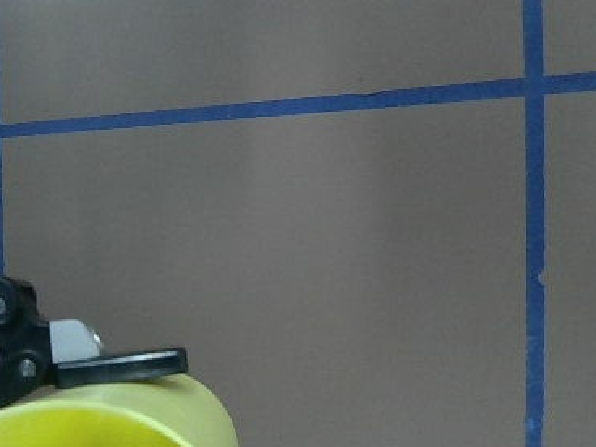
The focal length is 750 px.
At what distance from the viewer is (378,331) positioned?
1.481 ft

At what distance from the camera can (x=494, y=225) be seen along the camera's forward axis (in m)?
0.423

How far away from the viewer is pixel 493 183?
0.423m

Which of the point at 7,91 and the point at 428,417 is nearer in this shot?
the point at 428,417

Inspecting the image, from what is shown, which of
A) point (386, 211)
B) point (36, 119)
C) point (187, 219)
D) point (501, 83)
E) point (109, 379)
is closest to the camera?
point (109, 379)

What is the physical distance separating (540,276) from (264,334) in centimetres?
17.3

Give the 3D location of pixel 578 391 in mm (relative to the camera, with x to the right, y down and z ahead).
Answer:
(150, 90, 407)

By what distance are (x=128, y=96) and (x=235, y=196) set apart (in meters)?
0.111

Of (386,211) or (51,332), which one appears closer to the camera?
(51,332)

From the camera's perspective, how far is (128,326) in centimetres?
52.6

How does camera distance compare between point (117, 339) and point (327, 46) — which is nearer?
point (327, 46)

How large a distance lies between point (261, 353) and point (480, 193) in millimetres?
172

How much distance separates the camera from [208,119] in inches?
19.48

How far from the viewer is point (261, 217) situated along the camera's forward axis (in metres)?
0.481

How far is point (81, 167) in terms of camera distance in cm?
53.9

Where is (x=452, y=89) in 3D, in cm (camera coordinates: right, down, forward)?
(8.7, -7.6, 43.0)

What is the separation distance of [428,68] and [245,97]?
119mm

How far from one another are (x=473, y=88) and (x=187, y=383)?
0.269 meters

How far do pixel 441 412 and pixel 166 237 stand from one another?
21.4 centimetres

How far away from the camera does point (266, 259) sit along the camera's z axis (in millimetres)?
481

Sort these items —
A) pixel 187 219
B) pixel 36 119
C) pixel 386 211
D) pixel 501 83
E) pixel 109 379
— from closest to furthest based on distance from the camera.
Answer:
pixel 109 379
pixel 501 83
pixel 386 211
pixel 187 219
pixel 36 119

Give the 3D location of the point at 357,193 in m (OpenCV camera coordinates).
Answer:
(0.035, -0.018, 0.455)

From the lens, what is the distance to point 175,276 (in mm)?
509
